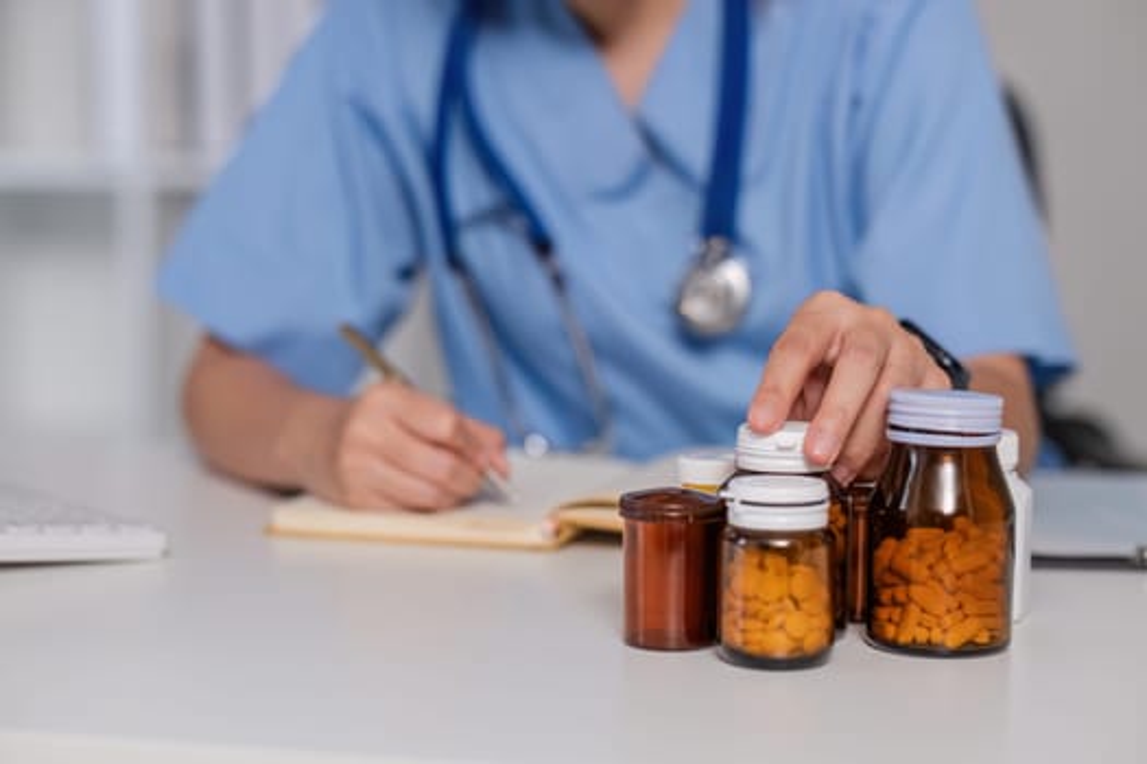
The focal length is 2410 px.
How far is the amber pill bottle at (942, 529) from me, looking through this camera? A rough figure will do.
106cm
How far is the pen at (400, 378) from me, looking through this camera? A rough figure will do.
142cm
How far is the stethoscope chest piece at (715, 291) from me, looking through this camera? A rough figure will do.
152cm
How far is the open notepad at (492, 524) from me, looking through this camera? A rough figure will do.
131cm
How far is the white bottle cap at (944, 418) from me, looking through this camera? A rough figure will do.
105cm
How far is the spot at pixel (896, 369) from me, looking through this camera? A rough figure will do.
112cm
